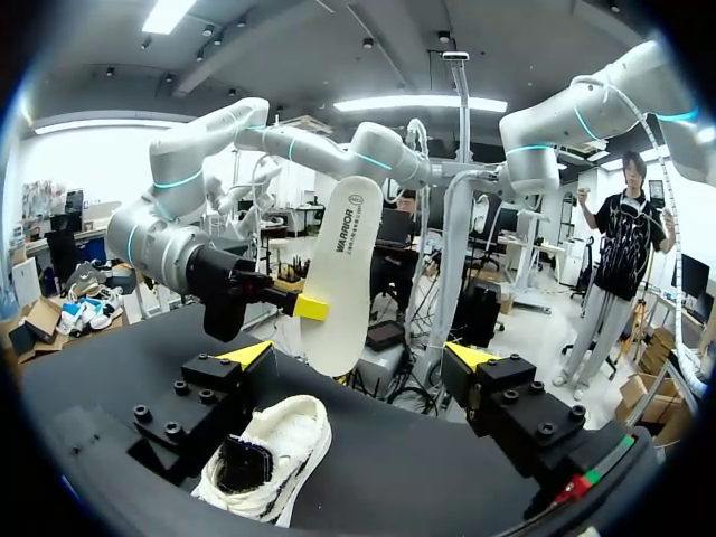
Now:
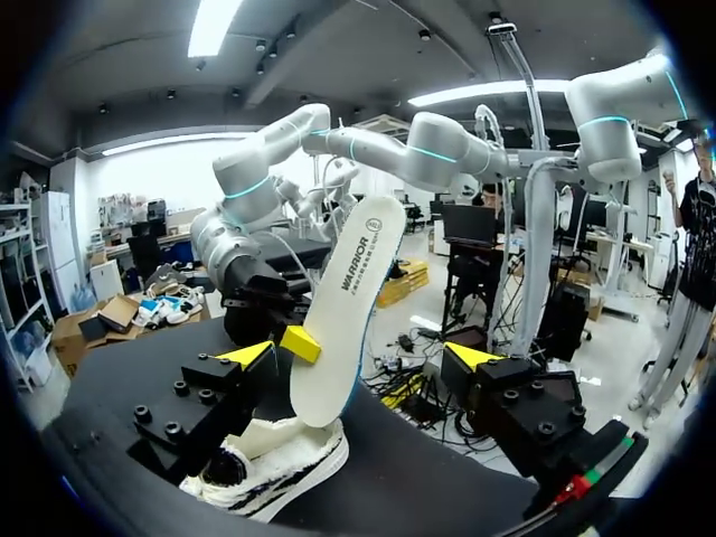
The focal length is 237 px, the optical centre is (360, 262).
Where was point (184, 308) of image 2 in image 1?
[106, 311]
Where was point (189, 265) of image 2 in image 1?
[108, 263]
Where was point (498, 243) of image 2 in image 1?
[412, 244]
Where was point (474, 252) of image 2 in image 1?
[388, 252]
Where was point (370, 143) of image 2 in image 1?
[312, 145]
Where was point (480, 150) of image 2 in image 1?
[410, 159]
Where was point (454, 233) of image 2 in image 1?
hidden
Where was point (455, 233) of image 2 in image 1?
hidden
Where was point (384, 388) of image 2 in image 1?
hidden
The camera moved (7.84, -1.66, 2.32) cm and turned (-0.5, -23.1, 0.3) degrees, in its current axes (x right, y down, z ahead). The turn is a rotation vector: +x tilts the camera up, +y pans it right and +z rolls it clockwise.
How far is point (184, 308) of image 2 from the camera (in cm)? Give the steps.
Same point in image 1: (106, 311)
Lens distortion: too large to triangulate
Estimated depth: about 99.9 cm
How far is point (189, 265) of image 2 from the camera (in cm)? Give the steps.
Same point in image 1: (108, 263)
Lens distortion: too large to triangulate
Estimated depth: about 127.3 cm
